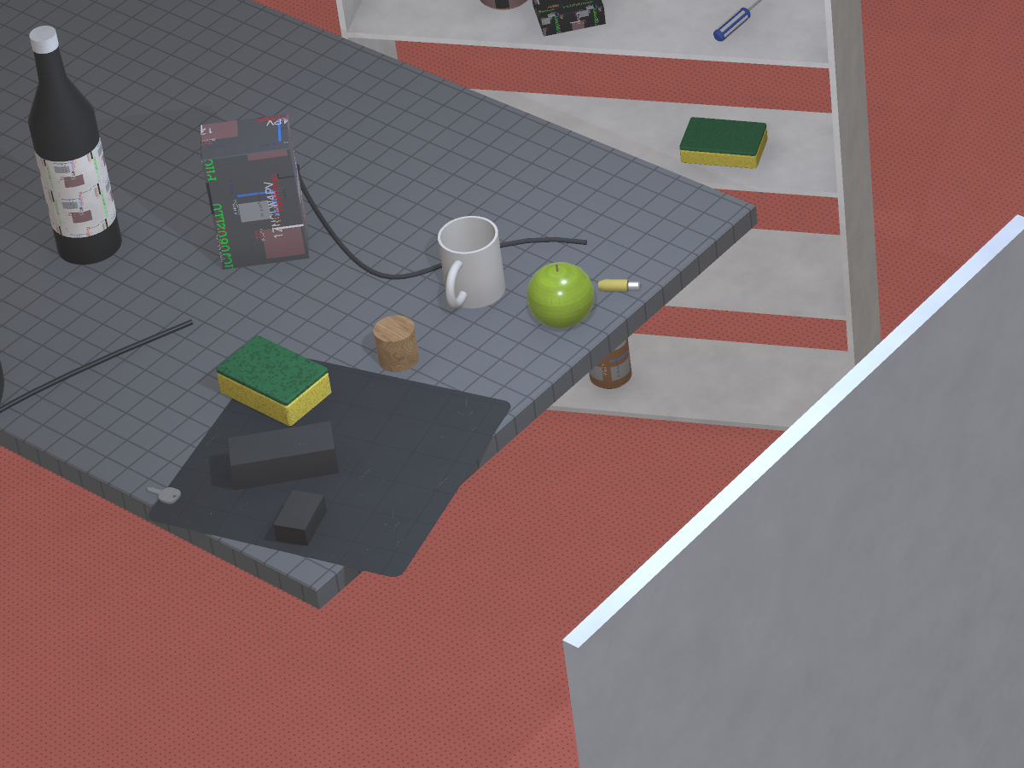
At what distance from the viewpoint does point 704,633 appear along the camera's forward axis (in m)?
4.03

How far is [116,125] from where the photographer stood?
479.6 centimetres

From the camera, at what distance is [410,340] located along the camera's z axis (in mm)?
4368

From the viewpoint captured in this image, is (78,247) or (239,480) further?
(78,247)

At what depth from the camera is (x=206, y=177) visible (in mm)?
4472

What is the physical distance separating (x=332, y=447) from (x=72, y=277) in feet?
1.62

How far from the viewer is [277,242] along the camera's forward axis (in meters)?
4.54

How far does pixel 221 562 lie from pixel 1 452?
0.44 metres

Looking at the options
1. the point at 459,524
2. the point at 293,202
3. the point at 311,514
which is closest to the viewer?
the point at 311,514

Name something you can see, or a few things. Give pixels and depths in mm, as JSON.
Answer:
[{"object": "cylinder", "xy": [396, 343], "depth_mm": 4359}, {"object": "bottle", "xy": [71, 160], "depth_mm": 4496}]

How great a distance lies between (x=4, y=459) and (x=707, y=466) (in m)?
1.03

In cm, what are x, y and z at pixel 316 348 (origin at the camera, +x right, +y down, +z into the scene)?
(-21.9, -4.0, 443.2)

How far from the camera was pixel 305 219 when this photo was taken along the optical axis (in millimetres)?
4591

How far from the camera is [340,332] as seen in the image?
4.45 meters

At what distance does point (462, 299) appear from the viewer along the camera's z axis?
443.5 cm

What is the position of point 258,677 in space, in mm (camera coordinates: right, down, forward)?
(-344, 397, 5379)

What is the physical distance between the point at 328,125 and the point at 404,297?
0.35 meters

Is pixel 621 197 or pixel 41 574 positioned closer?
pixel 621 197
